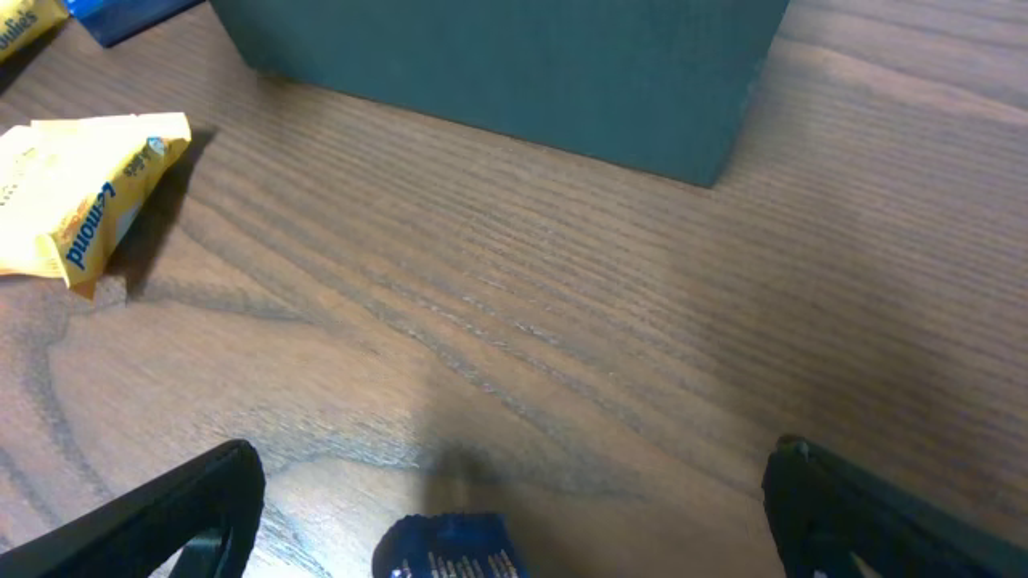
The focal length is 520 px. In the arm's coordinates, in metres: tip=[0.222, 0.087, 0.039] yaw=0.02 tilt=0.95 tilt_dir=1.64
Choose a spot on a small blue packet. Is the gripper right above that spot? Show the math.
Small blue packet: at (452, 545)
Going straight down, the gripper lands at: (522, 511)
Error right in the picture ≈ -0.015 m
Error up in the picture ≈ -0.009 m
Picture right, in the arm's axes = (cos(yaw), sin(yaw)) = (cos(0.02), sin(0.02)) = (1.000, 0.020)
Picture up, in the arm's axes = (-sin(yaw), cos(yaw)) = (-0.020, 1.000)
Move = error right * picture right + error up * picture up = -0.015 * (1.000, 0.020) + (-0.009) * (-0.020, 1.000) = (-0.015, -0.009) m
New position = tip + move = (0.222, 0.087) + (-0.015, -0.009) = (0.207, 0.078) m
Length of the move = sqrt((-0.015)^2 + (-0.009)^2) = 0.017 m
Lined up (within 0.02 m)? 0.017 < 0.02, so yes
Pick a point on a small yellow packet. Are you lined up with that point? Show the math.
Small yellow packet: at (84, 167)
Going straight down, the gripper lands at: (522, 511)
Error right in the picture ≈ -0.147 m
Error up in the picture ≈ 0.105 m
Picture right, in the arm's axes = (cos(yaw), sin(yaw)) = (cos(0.02), sin(0.02)) = (1.000, 0.020)
Picture up, in the arm's axes = (-sin(yaw), cos(yaw)) = (-0.020, 1.000)
Move = error right * picture right + error up * picture up = -0.147 * (1.000, 0.020) + 0.105 * (-0.020, 1.000) = (-0.149, 0.102) m
New position = tip + move = (0.222, 0.087) + (-0.149, 0.102) = (0.073, 0.189) m
Length of the move = sqrt((-0.149)^2 + 0.102^2) = 0.181 m
Lined up (within 0.02 m)? 0.181 >= 0.02, so no
